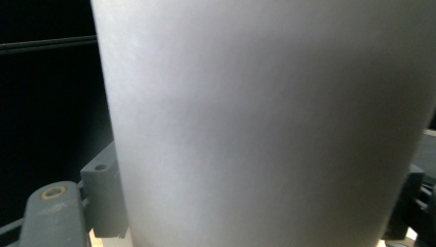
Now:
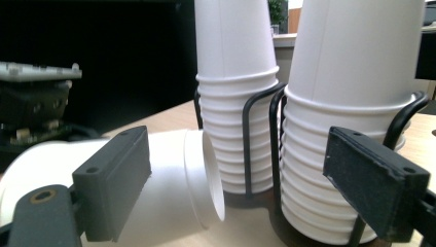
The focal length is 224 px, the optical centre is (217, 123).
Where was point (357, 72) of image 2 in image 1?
out of view
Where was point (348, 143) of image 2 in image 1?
on the gripper
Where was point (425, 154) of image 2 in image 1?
out of view
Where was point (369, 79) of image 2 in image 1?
out of view
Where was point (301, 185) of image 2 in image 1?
out of view
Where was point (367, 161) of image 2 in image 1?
on the gripper
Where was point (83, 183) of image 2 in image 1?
on the gripper
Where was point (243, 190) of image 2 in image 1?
out of view
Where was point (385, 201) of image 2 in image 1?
on the gripper
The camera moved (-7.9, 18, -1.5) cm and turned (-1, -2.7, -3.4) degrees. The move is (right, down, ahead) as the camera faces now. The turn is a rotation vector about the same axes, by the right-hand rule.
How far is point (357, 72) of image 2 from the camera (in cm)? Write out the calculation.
Match in image 1: out of view, so can't triangulate
Estimated depth ≈ 13.3 cm
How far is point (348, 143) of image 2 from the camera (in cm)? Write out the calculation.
Match in image 1: it moves with the camera, so can't triangulate
Estimated depth ≈ 8.0 cm
